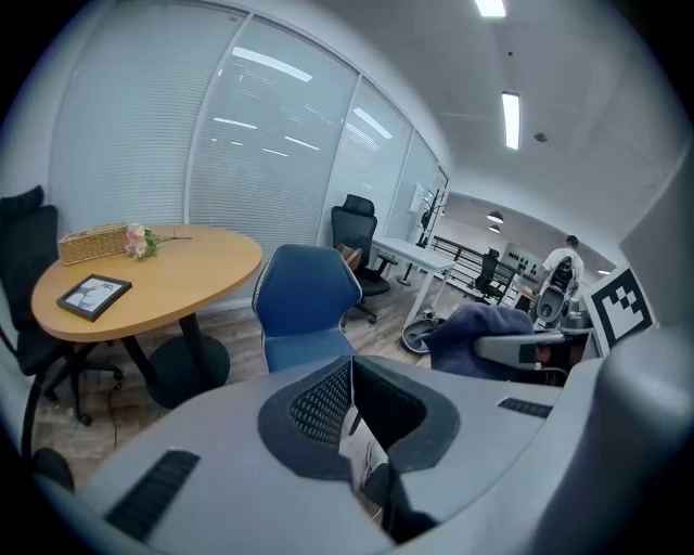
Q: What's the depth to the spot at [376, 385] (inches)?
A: 3.1 inches.
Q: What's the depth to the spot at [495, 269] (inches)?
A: 100.9 inches.
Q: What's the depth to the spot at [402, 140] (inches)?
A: 64.7 inches.
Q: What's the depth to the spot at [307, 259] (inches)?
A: 24.6 inches.
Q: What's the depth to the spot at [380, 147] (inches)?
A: 58.8 inches.
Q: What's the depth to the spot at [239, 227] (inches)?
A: 39.8 inches.
